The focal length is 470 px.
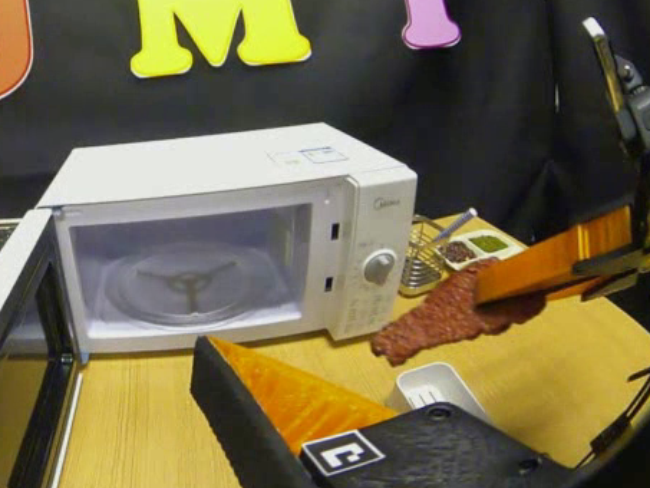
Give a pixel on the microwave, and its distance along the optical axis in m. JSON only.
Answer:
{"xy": [231, 233], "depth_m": 0.667}

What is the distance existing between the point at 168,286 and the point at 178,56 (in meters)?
0.448

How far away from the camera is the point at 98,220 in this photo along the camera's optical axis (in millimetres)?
376

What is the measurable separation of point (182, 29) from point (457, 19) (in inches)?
23.57

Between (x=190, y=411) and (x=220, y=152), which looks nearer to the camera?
(x=190, y=411)

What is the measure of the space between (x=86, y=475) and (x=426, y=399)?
0.340m

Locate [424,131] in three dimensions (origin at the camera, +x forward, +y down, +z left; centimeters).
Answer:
(93.7, -24.2, -22.1)

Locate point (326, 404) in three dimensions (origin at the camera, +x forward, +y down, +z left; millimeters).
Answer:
(123, 49, -5)

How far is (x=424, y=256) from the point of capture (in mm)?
706

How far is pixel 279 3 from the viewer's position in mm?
744

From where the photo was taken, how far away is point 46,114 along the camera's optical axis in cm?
61.6

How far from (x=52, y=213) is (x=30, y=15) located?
48.2cm

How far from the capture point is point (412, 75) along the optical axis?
886 millimetres

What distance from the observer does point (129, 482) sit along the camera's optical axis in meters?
0.342

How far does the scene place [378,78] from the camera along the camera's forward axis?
860mm

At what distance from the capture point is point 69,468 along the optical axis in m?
0.338

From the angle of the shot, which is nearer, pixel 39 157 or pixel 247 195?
pixel 247 195

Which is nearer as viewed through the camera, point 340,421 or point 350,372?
point 340,421
